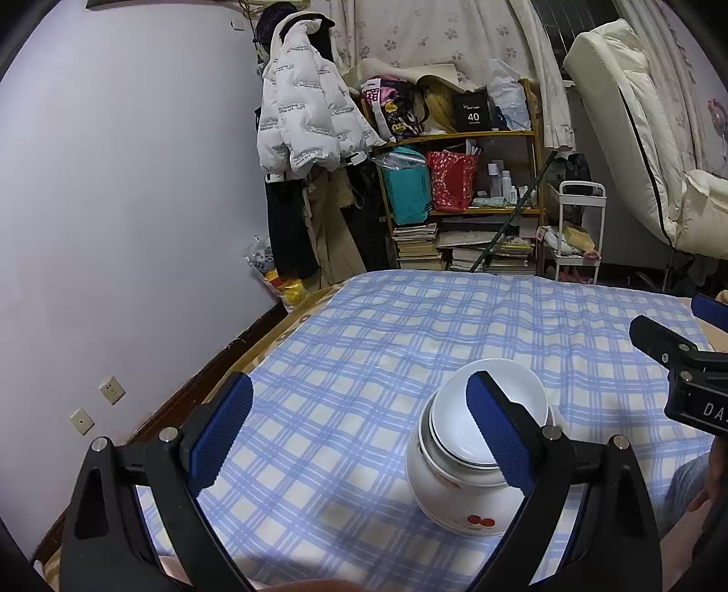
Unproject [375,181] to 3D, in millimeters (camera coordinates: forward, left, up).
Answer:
(1301, -76, 563)

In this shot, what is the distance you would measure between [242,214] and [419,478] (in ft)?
4.202

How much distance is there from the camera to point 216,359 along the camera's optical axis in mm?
1143

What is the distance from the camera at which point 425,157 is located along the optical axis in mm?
1031

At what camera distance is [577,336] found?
0.359 metres

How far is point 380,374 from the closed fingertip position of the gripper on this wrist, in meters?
0.289

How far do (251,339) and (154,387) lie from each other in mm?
549

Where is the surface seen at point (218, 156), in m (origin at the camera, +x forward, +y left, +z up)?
(1.046, 0.644, 0.638)

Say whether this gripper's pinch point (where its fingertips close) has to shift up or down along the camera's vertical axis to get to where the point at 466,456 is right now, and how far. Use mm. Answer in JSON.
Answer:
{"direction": "down", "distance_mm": 101}

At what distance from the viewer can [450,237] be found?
1194 millimetres

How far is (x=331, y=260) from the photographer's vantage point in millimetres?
1303

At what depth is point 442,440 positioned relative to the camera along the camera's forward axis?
216 millimetres

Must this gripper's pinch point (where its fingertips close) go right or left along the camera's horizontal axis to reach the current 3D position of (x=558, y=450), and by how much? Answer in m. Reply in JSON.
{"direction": "right", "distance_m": 0.056}

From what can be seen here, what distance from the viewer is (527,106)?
74.7cm

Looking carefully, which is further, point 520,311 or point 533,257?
point 533,257

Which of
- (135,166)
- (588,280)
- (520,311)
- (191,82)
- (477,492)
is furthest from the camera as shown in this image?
(588,280)

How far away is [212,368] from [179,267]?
471 mm

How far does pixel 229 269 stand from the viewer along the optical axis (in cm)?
118.2

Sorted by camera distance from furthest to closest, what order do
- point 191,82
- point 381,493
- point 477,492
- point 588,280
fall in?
point 588,280
point 191,82
point 381,493
point 477,492

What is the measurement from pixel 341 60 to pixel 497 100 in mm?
745

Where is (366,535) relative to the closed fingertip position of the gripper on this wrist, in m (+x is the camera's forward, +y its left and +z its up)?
(0.076, -0.006, -0.205)

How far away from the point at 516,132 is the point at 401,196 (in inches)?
21.74

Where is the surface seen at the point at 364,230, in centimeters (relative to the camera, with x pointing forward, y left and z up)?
(130.5, -1.9, 31.2)

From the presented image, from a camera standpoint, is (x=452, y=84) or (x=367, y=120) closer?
(x=452, y=84)

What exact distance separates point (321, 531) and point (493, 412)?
0.258 meters

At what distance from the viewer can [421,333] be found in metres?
0.467

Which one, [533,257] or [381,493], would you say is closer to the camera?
[381,493]
